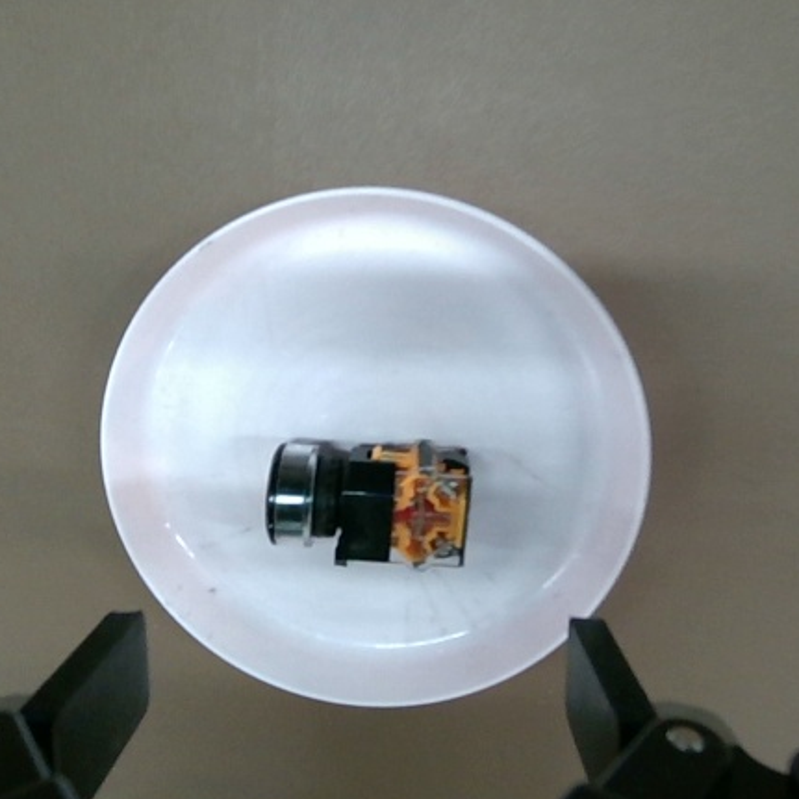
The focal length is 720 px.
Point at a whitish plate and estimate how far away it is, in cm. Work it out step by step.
Position in the image: (355, 316)
Edges: (102, 446), (649, 446)
Span in pixels = 649 - 102 = 547 px
Physical span ≈ 18.4 cm
Depth = focal length * physical span / span in pixels = 720 * 18.4 / 547 = 24.2 cm
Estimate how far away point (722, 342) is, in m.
0.246
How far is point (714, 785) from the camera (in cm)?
9.6
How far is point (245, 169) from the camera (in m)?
0.241
